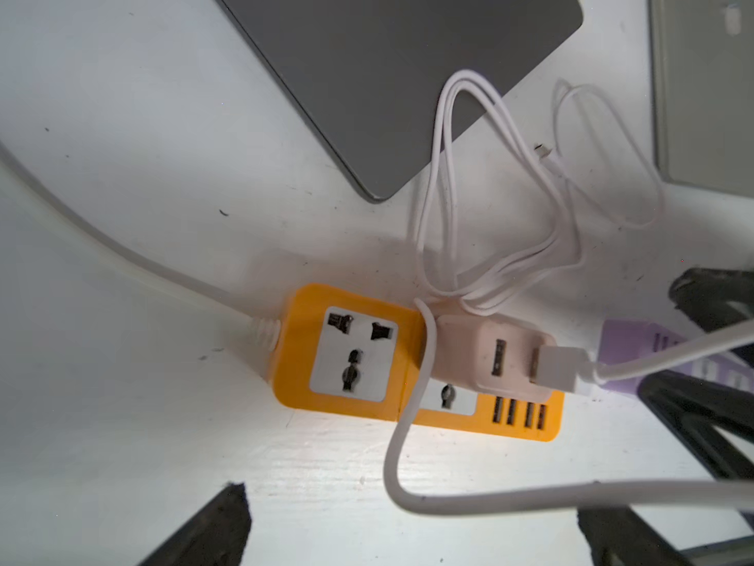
how much distance between gripper fingers and the purple power strip

21.1 centimeters

